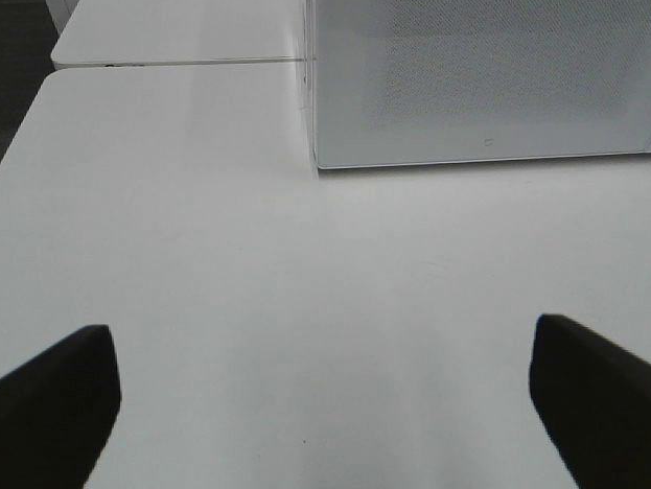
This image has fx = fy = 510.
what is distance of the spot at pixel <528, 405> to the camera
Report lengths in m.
0.37
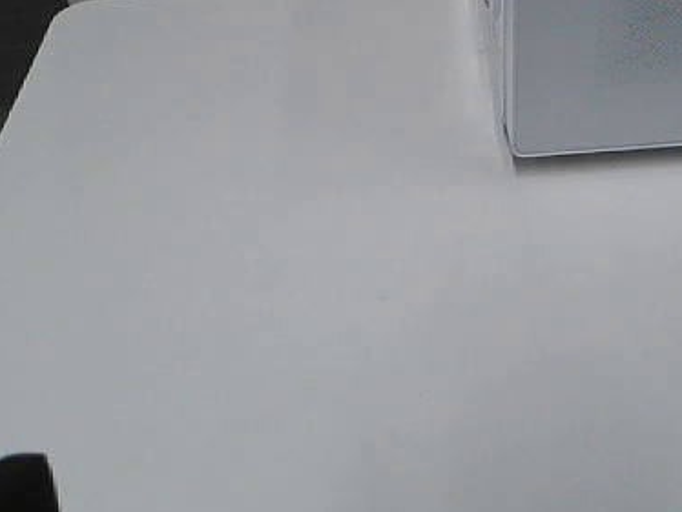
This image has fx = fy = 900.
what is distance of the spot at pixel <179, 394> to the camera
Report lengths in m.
0.46
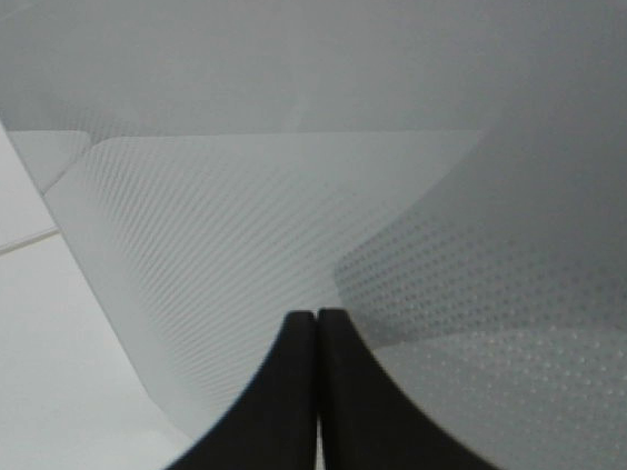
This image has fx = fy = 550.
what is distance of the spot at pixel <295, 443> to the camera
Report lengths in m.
0.07
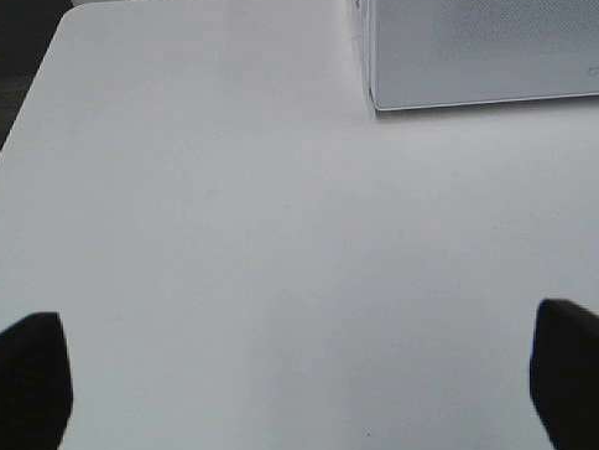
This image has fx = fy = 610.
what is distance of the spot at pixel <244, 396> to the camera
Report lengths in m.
0.39
